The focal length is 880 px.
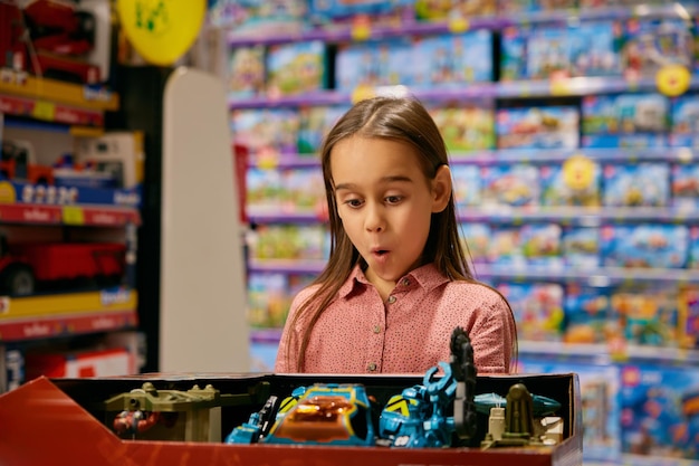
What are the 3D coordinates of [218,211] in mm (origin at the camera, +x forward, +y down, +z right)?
(3473, -84, -517)

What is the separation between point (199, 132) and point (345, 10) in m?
2.58

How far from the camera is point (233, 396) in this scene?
101 centimetres

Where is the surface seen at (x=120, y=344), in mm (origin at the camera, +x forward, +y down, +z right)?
(3408, 432, -888)

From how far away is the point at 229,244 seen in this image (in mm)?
3520

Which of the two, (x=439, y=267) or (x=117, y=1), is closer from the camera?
(x=439, y=267)

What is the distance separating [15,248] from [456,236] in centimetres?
205

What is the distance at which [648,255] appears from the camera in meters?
5.05

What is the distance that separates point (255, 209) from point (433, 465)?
531cm

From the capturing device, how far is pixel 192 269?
11.1ft

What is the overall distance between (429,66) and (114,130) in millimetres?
2560

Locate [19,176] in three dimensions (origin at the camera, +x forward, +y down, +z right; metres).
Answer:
(2.95, -0.19, -1.10)

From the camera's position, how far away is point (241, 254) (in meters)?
3.63

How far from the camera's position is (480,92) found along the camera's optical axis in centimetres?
531

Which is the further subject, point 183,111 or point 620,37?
point 620,37

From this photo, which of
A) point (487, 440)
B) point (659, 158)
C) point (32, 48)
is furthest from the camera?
point (659, 158)

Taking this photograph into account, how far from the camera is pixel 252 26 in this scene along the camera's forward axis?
19.9 feet

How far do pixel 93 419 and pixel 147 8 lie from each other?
2.58 m

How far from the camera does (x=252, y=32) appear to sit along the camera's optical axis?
19.8 ft

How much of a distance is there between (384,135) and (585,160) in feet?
13.1

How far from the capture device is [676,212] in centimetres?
493

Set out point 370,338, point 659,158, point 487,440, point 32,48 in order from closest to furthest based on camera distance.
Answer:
point 487,440
point 370,338
point 32,48
point 659,158

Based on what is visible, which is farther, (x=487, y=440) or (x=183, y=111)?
(x=183, y=111)
